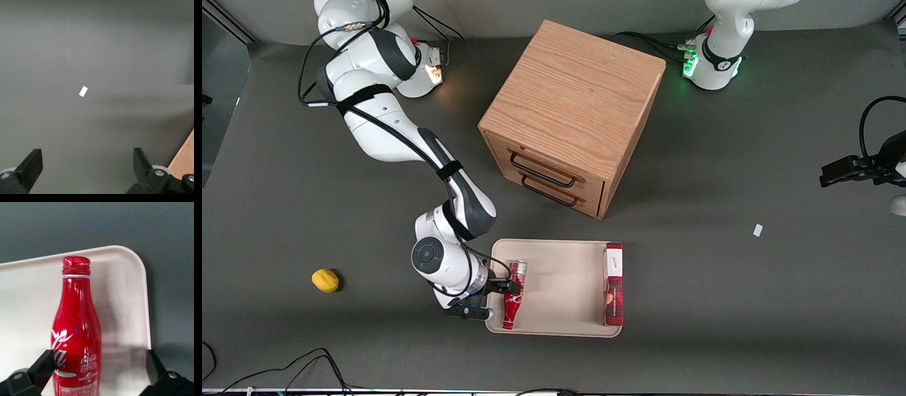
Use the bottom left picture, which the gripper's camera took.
Prompt: My fingers vs the tray located at column 131, row 282: how far apart, left to right in centimetres?
Response: 3.5 right

Prompt: how much sideways and how much vertical for the gripper to target the coke bottle located at column 76, row 335
Use centimetres.
Response: 1.8 left, 2.3 up

Prompt: Looking through the wrist camera, do I go up or down to face the tray located at column 131, row 282 head-on?
Response: up

Prompt: What is the depth value of the coke bottle located at column 76, row 335 in centimetres? Digits only.
Response: 13.7

Prompt: would 1 cm of forward travel leave the gripper short of the tray located at column 131, row 282
Response: yes

